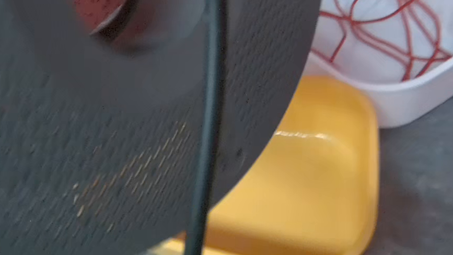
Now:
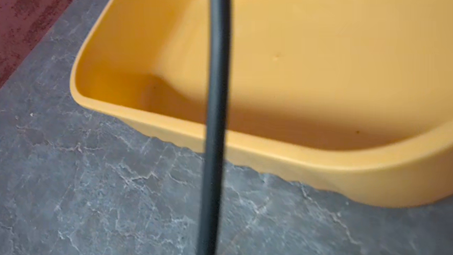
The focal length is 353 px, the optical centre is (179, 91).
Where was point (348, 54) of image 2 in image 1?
[275, 193]
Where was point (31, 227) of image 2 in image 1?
out of view
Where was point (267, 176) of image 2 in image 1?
out of view
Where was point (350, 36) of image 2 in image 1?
[275, 181]
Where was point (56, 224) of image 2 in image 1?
out of view
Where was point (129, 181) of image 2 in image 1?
out of view
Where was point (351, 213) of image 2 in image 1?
out of view
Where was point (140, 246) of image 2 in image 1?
out of view
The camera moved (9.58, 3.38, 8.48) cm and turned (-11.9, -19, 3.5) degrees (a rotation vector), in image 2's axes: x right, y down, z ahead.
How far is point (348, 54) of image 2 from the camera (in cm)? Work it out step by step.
In image 1: (275, 193)
Lens distortion: small, but non-square pixels can throw off triangulation
Depth ≈ 19.5 cm
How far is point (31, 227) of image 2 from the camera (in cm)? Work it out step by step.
In image 1: out of view, so can't triangulate
Depth ≈ 30.1 cm
